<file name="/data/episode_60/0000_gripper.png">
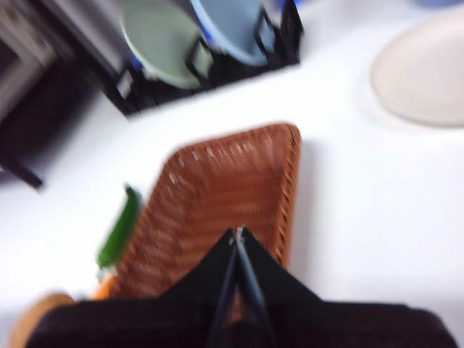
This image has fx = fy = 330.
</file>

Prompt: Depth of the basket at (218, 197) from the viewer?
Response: 17.9 inches

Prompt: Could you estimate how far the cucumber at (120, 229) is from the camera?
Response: 18.8 inches

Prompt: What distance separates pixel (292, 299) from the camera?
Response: 3.1 inches

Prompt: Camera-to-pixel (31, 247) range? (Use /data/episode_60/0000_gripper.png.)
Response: 23.9 inches

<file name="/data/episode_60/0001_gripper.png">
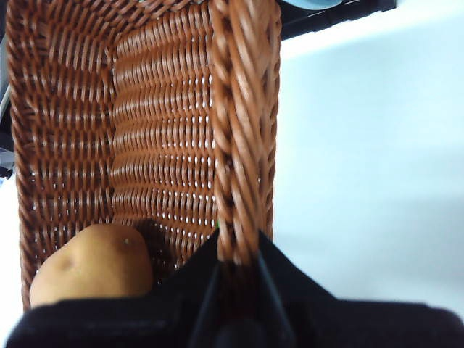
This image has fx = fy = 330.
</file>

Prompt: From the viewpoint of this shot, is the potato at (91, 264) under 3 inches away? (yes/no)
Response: no

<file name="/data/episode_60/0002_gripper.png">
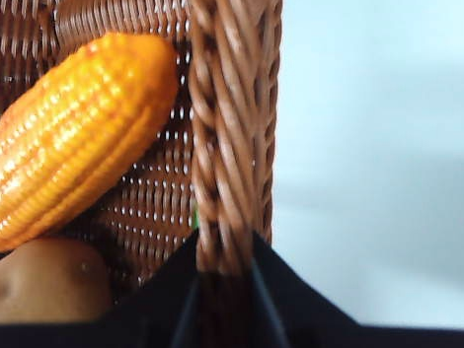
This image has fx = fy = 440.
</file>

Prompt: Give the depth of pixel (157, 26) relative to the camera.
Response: 7.2 inches

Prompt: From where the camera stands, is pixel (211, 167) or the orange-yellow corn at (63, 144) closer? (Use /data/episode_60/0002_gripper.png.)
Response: pixel (211, 167)

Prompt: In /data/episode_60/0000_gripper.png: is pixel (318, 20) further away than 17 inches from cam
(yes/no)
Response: yes

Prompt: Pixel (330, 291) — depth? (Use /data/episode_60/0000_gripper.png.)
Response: 12.4 inches

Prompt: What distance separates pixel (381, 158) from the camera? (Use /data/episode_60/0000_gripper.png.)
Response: 14.9 inches

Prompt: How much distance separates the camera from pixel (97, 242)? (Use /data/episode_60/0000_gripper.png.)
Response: 20.7 inches

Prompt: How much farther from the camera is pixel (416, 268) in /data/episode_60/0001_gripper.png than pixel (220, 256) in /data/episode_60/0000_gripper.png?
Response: 6.5 inches

